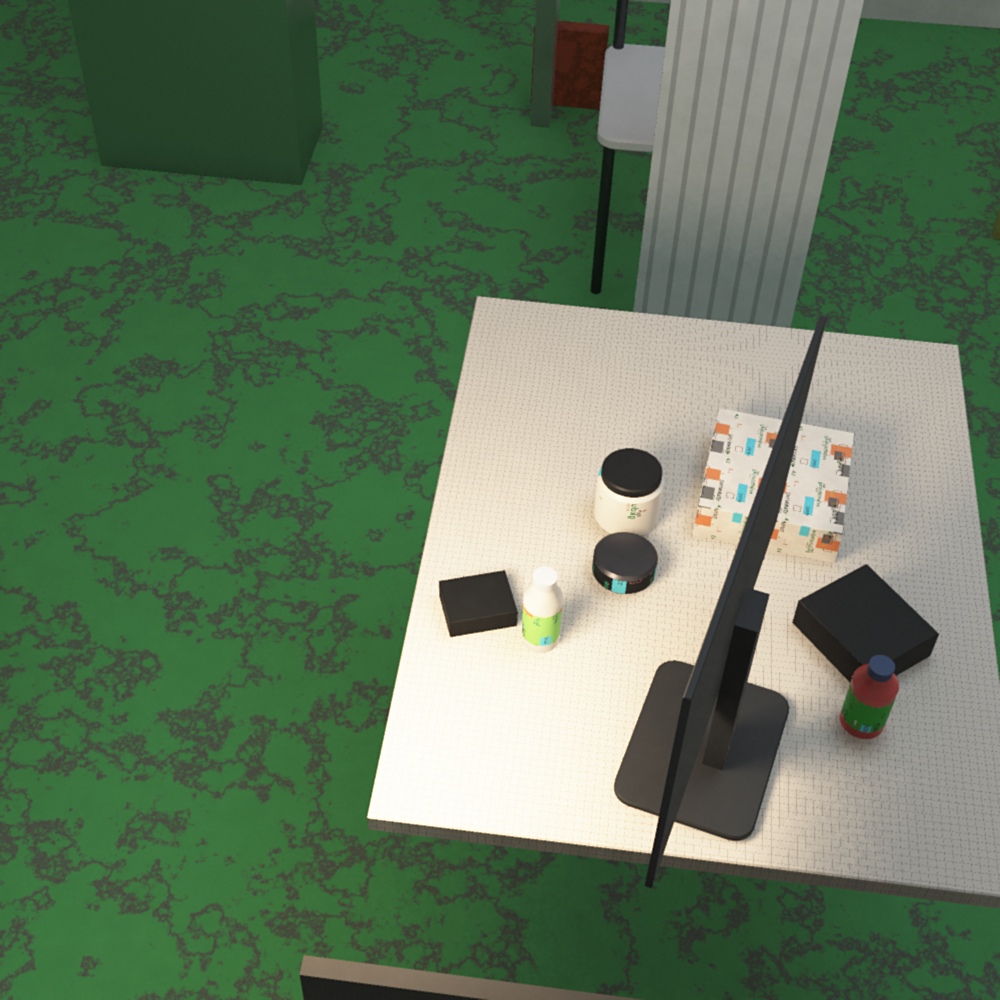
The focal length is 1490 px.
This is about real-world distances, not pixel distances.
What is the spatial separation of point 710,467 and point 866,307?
1.870 meters

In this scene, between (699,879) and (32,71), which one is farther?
(32,71)

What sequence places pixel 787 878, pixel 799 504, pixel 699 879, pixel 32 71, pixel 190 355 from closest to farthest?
pixel 787 878, pixel 799 504, pixel 699 879, pixel 190 355, pixel 32 71

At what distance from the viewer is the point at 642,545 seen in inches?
77.59

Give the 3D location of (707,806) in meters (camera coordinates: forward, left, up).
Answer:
(1.736, -0.241, -0.356)

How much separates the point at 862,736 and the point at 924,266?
2324 mm

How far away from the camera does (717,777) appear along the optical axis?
5.785 ft

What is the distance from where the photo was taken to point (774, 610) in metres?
1.948

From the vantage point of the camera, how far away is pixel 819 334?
1608 mm

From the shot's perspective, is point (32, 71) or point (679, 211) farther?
point (32, 71)

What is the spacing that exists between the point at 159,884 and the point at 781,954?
1.090 meters

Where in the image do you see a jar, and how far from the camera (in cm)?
[629, 491], 195.7 cm

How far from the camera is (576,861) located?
2681 millimetres

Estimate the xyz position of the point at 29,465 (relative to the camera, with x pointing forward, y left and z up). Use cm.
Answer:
(330.0, 103.9, 7.6)

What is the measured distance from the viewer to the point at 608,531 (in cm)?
202.2

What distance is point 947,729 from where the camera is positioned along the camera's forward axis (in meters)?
1.830

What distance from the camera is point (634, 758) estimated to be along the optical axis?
1778 mm

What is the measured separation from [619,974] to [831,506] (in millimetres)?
997

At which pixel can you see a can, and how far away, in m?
[624,562], 1.950 m
